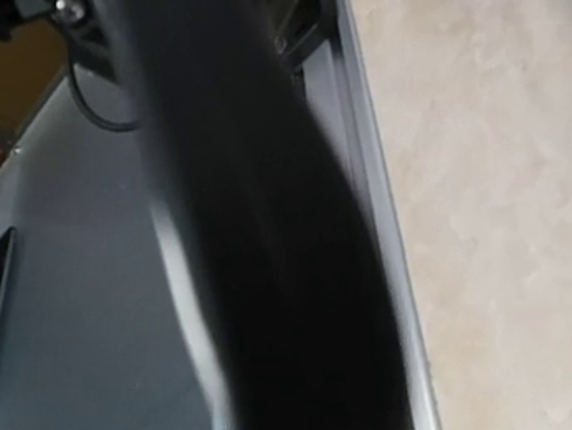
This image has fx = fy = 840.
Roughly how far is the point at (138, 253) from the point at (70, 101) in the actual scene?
31.1 cm

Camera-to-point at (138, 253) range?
52.6 cm

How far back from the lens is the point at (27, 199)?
78.2 cm

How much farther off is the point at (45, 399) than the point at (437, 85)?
22.3 cm

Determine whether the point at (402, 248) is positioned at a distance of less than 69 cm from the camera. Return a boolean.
true

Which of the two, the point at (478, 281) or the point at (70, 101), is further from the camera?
the point at (70, 101)

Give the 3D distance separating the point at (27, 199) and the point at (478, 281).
58.4 cm

